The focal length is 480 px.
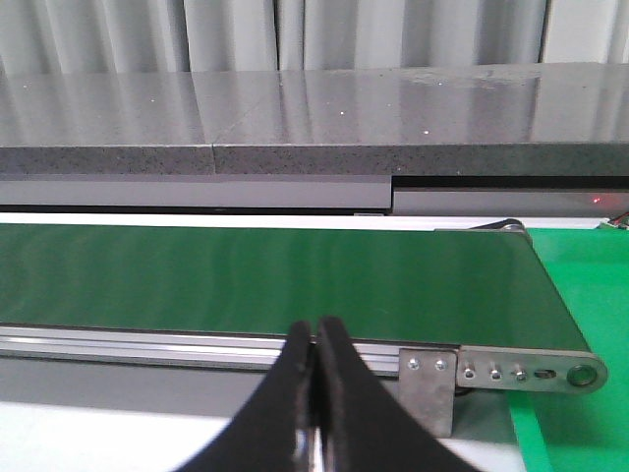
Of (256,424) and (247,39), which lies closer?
(256,424)

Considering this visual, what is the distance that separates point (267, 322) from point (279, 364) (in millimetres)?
229

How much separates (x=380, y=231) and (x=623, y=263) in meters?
0.257

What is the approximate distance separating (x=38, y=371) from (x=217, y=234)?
0.175 m

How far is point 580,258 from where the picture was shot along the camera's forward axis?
48.7 cm

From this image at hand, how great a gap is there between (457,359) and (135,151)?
1.570 feet

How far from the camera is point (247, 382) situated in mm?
367

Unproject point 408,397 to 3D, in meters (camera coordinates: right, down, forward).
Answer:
(0.060, 0.108, 0.303)

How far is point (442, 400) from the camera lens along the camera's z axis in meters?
0.301

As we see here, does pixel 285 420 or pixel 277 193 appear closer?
pixel 285 420

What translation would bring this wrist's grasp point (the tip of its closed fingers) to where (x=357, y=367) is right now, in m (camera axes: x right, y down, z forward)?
(0.005, -0.006, -0.027)

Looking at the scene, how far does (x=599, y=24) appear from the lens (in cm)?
102.9

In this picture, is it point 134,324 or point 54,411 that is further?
point 54,411

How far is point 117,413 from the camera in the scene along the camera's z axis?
0.344 m

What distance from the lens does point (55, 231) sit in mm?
451

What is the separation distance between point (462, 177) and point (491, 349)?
1.173 feet

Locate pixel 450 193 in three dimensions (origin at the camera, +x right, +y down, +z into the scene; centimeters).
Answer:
(17.3, -3.9, 60.4)

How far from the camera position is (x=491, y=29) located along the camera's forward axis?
3.541 ft

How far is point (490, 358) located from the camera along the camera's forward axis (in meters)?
0.281

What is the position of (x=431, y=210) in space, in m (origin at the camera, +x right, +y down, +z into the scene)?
(0.154, -0.017, 0.617)

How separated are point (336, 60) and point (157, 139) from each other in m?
0.605

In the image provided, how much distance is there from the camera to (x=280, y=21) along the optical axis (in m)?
1.083

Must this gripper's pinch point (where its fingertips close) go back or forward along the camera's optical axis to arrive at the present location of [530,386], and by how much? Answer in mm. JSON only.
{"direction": "forward", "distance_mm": 166}

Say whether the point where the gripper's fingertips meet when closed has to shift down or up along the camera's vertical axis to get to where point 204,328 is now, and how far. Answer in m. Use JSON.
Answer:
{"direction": "down", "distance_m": 0.035}

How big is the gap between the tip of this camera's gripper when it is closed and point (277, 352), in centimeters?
19.5

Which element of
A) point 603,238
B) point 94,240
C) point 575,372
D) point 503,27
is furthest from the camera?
point 503,27

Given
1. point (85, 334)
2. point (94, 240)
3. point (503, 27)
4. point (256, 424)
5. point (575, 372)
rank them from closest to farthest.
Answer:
point (256, 424), point (575, 372), point (85, 334), point (94, 240), point (503, 27)
